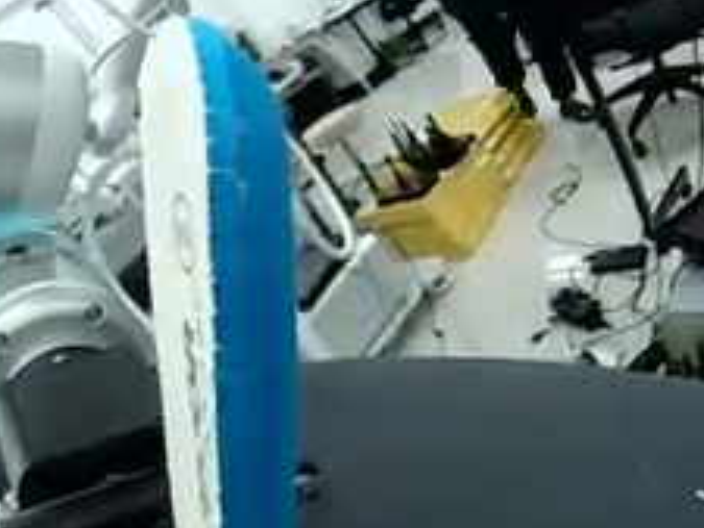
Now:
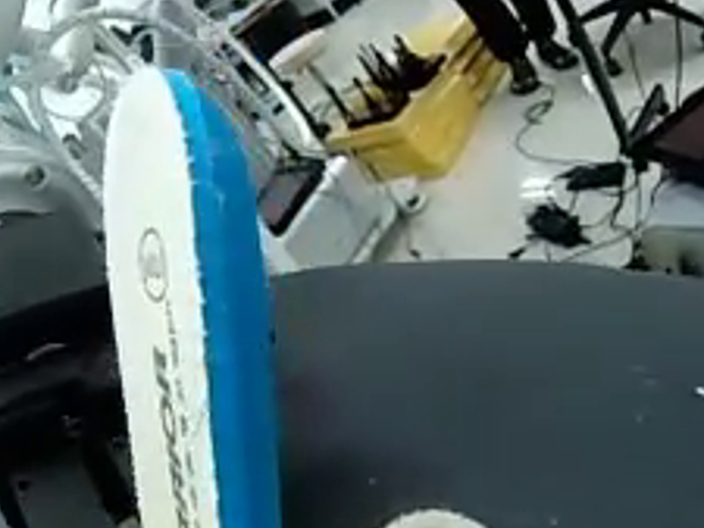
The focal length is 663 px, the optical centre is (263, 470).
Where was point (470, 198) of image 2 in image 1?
[496, 279]
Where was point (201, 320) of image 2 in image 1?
moved
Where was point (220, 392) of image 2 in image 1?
moved
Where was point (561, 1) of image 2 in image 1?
[589, 82]
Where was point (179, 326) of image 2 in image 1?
moved
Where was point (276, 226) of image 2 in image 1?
[304, 302]
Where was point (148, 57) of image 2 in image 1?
hidden
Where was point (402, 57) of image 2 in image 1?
[432, 136]
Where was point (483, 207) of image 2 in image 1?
[508, 289]
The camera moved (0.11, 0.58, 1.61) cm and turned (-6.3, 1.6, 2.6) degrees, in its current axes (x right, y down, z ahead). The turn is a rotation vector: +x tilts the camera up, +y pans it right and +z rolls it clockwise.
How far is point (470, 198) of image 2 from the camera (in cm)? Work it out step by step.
Same point in image 1: (496, 279)
Lens distortion: too large to triangulate
Depth by eye: about 176.6 cm
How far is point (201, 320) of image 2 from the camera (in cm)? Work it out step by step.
Same point in image 1: it moved, so can't triangulate
Depth by eye: about 7.6 cm
